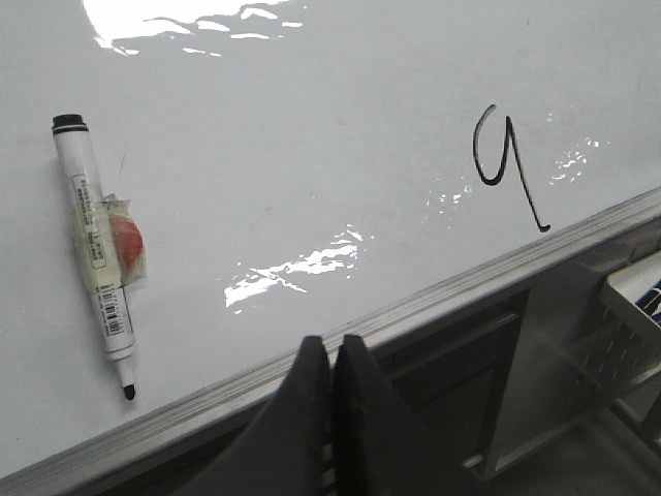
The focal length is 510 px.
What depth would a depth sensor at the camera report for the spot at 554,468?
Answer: 106.6 cm
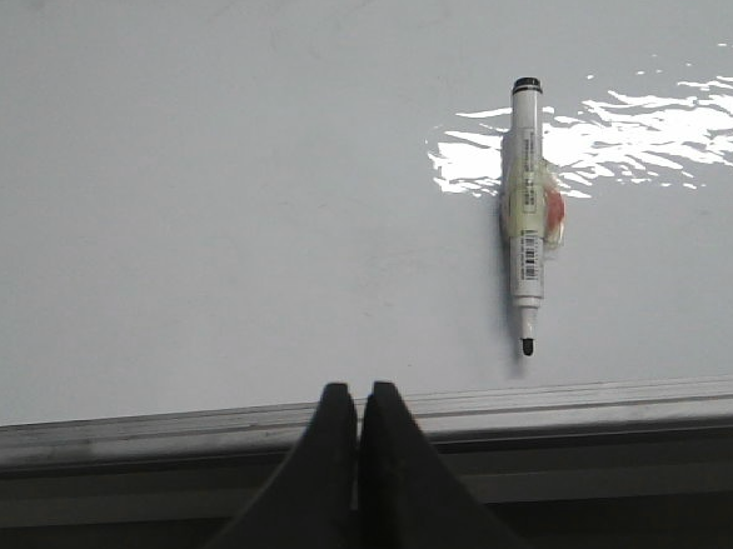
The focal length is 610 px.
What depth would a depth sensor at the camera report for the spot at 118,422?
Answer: 29.9 cm
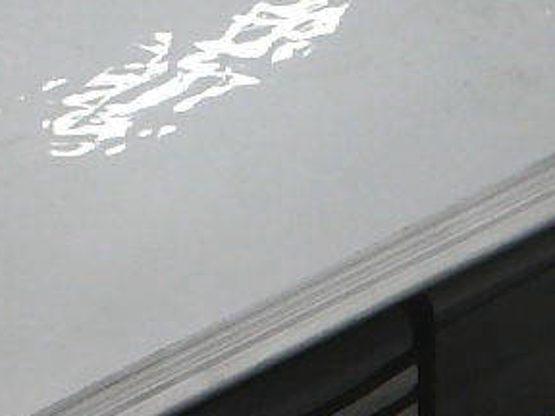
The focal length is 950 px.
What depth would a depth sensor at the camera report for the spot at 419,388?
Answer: 47.0 cm
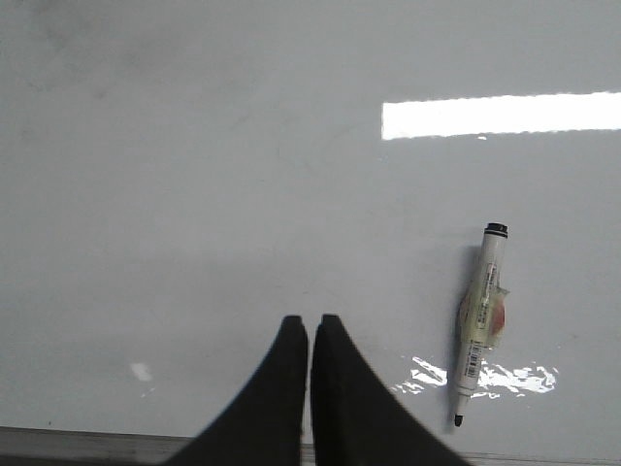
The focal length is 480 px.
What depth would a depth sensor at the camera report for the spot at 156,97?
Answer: 39.0 cm
